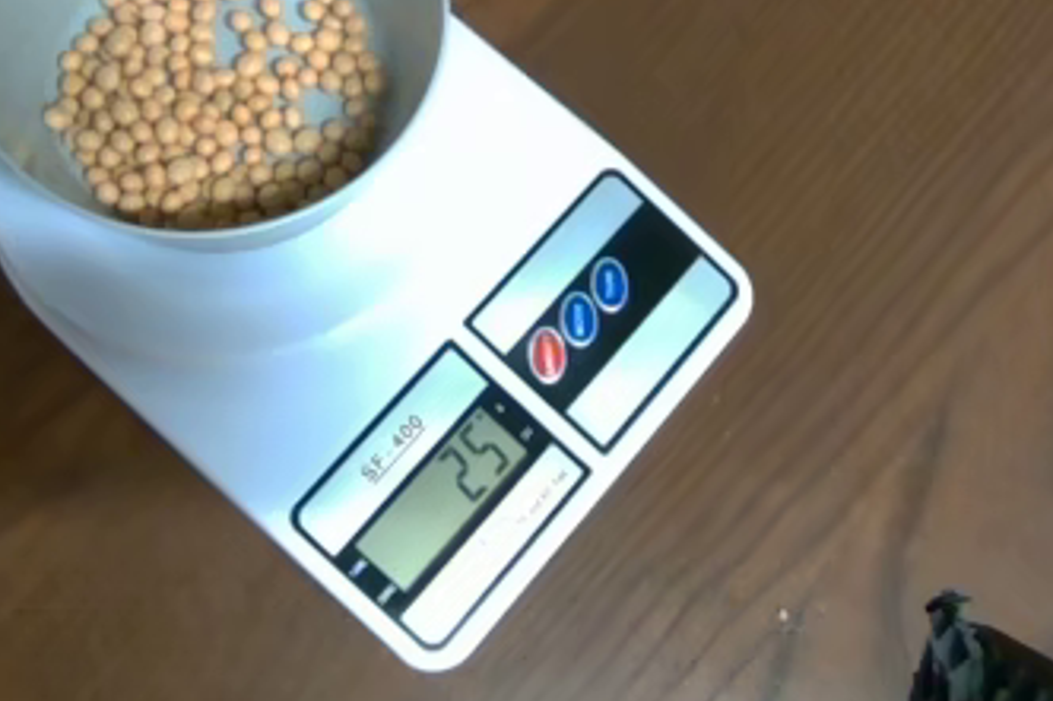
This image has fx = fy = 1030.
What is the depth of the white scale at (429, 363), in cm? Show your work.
Physical size ~ 15.0 cm
Edge pixels: (171, 445), (518, 74)
Size in pixels = sqrt((518 - 171)**2 + (445 - 74)**2) = 508 px
Distance = focal length * physical size / size in pixels = 1030 * 15.0 / 508 = 30.4 cm
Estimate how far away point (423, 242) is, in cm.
29.6
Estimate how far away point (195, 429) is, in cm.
28.1
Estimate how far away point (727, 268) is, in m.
0.313
